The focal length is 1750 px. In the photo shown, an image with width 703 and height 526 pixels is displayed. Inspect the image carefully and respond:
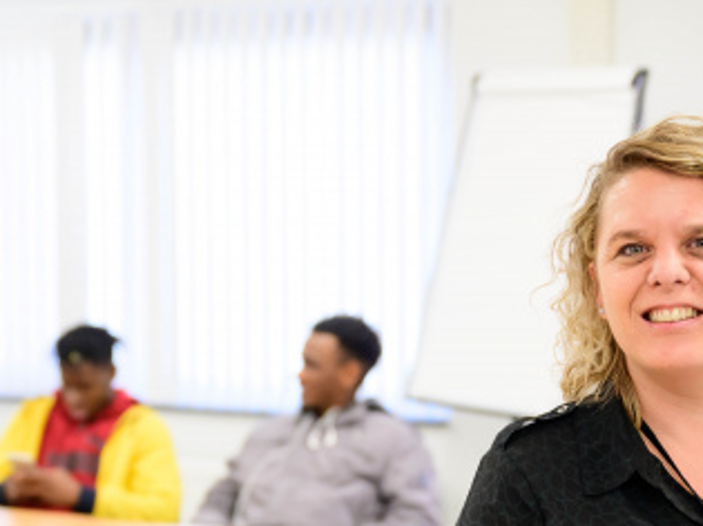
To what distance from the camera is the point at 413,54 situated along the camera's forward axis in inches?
234

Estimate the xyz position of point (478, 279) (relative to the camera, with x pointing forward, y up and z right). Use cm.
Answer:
(504, -5, 36)

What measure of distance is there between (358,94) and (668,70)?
1.04m

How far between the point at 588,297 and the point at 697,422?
166 mm

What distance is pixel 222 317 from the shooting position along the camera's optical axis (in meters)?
6.20

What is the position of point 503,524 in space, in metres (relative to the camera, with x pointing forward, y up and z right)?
(1.66, -0.25, 0.14)

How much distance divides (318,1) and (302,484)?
6.80ft

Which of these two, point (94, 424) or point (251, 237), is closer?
point (94, 424)

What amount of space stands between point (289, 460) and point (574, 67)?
1.50 m

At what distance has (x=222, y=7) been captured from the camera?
615cm

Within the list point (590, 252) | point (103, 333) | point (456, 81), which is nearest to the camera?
point (590, 252)

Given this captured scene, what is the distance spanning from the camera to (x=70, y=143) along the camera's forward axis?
252 inches

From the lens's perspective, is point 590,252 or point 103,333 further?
point 103,333

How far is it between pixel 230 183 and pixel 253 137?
19 centimetres

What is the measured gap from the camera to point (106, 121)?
637cm

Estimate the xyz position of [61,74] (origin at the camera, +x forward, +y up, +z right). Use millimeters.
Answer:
(6384, 693, -1061)

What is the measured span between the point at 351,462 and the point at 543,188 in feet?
3.20

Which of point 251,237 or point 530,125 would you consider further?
point 251,237

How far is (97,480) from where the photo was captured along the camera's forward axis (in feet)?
15.3

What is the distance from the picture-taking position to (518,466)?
5.56ft

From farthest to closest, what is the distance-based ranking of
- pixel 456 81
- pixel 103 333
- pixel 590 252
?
pixel 456 81 > pixel 103 333 > pixel 590 252

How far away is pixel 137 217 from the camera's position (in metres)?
6.33

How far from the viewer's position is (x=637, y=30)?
220 inches
